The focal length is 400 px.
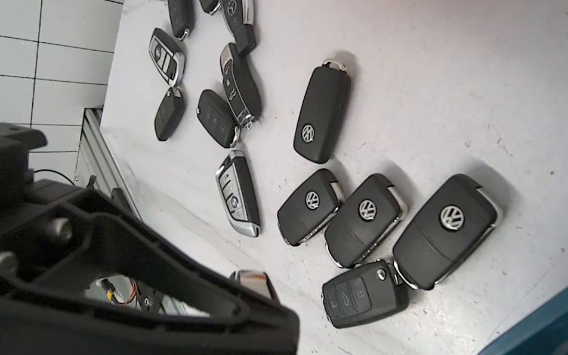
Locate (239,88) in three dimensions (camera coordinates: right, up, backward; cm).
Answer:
(-4.1, 7.5, -35.9)

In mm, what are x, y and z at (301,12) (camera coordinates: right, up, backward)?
(13, 124, -325)

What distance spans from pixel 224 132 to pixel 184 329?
0.306 metres

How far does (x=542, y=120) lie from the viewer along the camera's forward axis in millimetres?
206

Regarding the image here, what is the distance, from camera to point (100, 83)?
0.718 metres

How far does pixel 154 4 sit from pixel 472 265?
472 millimetres

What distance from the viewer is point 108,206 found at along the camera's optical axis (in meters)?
0.123

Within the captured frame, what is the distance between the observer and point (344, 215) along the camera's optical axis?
0.906 feet

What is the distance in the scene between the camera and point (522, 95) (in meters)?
0.212

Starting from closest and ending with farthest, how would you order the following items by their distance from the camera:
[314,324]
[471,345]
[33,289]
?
[33,289] → [471,345] → [314,324]

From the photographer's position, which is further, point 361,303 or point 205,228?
point 205,228

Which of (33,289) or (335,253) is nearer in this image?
(33,289)

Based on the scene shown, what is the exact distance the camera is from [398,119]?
10.41 inches

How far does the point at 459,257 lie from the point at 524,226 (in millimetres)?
35

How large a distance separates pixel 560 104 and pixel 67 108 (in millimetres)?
733

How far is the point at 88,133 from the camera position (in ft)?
2.370

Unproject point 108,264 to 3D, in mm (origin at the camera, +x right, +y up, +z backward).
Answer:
(-54, -25, -118)

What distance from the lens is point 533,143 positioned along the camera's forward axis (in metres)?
0.209

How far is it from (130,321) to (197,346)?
0.016 m

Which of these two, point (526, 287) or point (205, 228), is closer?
point (526, 287)

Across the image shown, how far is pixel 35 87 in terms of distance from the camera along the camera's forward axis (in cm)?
65.6

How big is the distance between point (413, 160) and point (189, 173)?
0.921 ft

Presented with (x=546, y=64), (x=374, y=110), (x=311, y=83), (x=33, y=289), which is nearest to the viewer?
(x=33, y=289)
